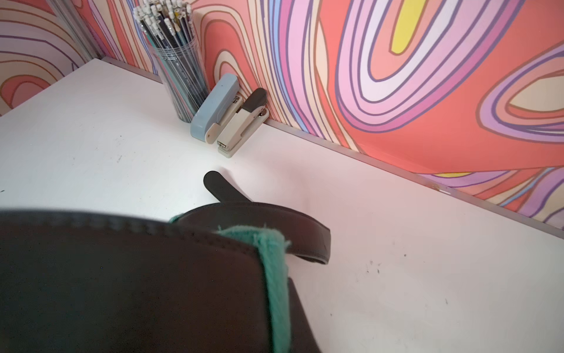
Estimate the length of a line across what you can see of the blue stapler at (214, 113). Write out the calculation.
Physical size: about 14.8 cm
Opposite edges: (197, 138), (238, 81)
Size in the image = sqrt((238 - 197)^2 + (138 - 81)^2) = 70 px
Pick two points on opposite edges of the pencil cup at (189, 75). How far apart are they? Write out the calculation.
Physical size: about 7.9 cm
Opposite edges: (165, 85), (203, 71)
Size in the image = sqrt((203 - 165)^2 + (85 - 71)^2) = 40 px
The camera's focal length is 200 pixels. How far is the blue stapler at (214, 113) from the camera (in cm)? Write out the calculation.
Distance = focal length * physical size / size in the image = 200 * 14.8 / 70 = 42.3 cm
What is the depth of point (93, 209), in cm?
33.9
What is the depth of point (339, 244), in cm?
32.6
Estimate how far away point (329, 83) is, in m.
0.38
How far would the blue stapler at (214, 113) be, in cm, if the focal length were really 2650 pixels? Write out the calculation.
Distance = focal length * physical size / size in the image = 2650 * 14.8 / 70 = 560.3 cm
